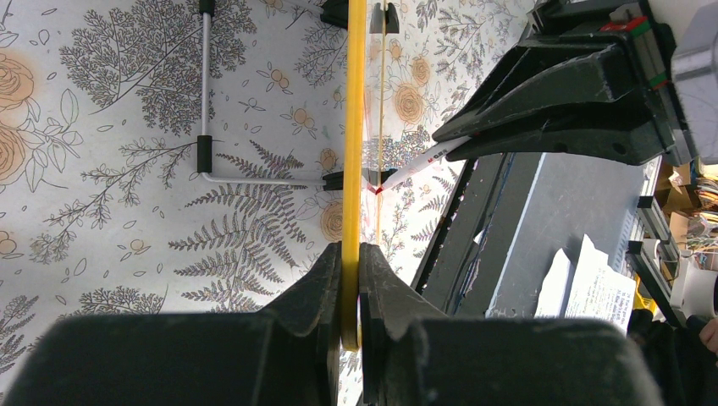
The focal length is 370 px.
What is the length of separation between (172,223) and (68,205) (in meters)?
0.058

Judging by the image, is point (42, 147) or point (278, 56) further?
point (278, 56)

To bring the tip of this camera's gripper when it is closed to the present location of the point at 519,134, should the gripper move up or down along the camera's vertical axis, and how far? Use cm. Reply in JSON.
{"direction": "up", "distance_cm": 6.0}

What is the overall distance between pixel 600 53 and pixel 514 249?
38.8 centimetres

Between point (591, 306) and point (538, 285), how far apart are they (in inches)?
6.49

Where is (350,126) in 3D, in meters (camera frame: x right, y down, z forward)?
(-0.003, -0.025, 0.114)

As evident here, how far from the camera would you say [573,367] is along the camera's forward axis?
3.1 centimetres

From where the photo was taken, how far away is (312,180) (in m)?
0.314

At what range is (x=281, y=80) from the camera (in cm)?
29.5

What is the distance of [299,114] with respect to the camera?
0.305 m

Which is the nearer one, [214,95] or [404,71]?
[214,95]

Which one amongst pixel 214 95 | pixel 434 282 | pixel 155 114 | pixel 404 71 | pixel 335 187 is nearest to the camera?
pixel 155 114

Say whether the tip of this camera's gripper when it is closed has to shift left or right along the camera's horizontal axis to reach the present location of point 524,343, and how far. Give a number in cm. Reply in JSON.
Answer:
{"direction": "right", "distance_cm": 1.7}

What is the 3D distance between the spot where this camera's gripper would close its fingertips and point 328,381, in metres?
0.092

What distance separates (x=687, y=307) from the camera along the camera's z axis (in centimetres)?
87.3

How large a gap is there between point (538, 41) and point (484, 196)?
269mm

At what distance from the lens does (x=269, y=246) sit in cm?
29.2

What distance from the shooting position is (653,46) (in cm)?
14.6

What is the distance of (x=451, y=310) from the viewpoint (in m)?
0.427

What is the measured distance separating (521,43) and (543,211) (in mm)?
374

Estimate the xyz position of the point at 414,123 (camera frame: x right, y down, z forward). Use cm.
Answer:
(5.7, -8.9, 38.5)

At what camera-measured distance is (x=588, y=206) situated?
0.633 meters

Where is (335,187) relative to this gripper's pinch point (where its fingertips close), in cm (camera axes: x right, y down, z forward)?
(-2.0, -3.6, 17.1)

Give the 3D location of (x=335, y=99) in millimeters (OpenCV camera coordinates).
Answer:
(-22, -96, 326)

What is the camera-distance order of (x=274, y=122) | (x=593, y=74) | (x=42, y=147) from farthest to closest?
(x=274, y=122)
(x=42, y=147)
(x=593, y=74)

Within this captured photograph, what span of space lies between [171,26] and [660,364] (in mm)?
1163
